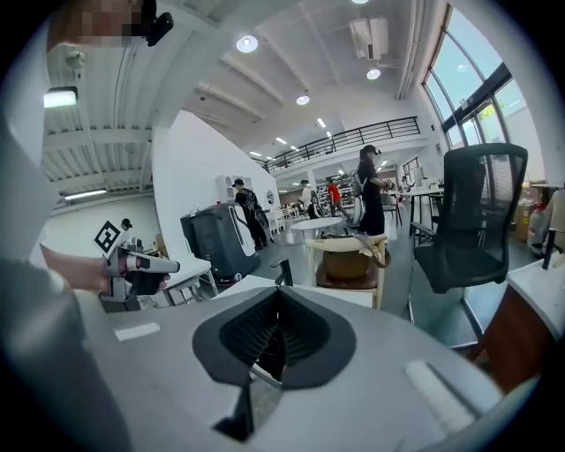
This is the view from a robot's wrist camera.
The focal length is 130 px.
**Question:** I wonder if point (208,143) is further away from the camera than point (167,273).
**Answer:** Yes.

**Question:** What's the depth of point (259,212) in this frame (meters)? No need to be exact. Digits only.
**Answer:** 2.8

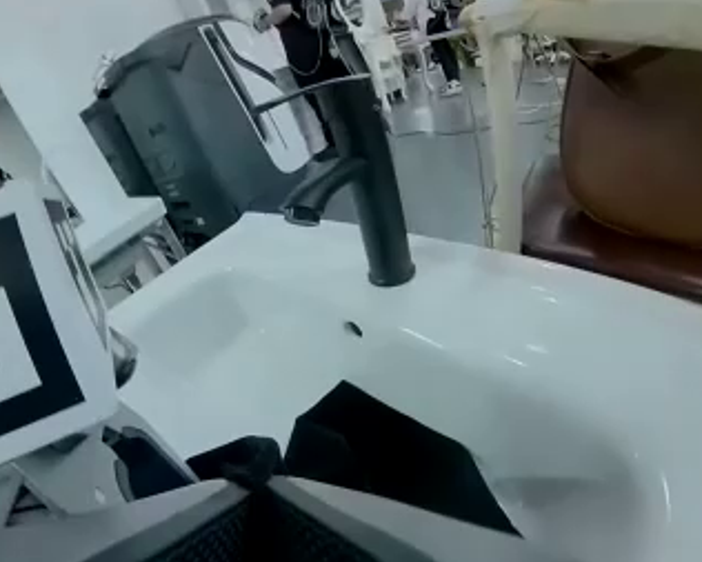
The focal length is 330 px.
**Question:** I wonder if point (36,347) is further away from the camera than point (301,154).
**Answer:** No.

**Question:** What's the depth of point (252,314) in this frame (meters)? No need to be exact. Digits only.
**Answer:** 0.5

